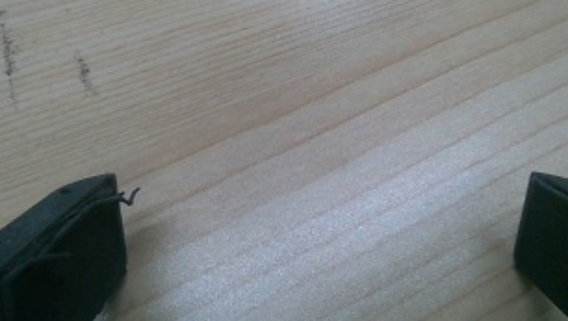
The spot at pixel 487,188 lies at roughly 11 centimeters from the camera.
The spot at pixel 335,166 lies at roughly 11 centimeters from the camera.
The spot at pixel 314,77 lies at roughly 12 centimeters from the camera.
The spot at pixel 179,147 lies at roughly 11 centimeters from the camera.
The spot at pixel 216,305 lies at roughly 9 centimeters from the camera.
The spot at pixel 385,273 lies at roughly 10 centimeters from the camera.
